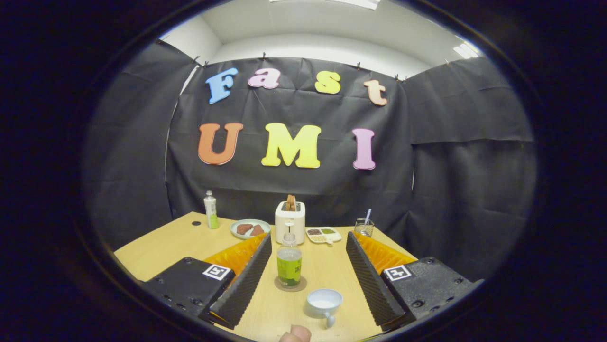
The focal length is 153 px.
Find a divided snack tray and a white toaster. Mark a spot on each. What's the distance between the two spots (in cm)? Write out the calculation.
Divided snack tray: at (323, 234), depth ~ 68.1 cm
White toaster: at (289, 221), depth ~ 56.6 cm
Gap in the image plane ~ 19.0 cm
Depth gap = 68.1 - 56.6 = 11.5 cm
Distance = sqrt(gap in the image plane**2 + depth gap**2) = sqrt(19.0**2 + 11.5**2) = 22.2 cm
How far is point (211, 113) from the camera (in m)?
0.820
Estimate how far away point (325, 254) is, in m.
0.509
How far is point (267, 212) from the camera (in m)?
0.847
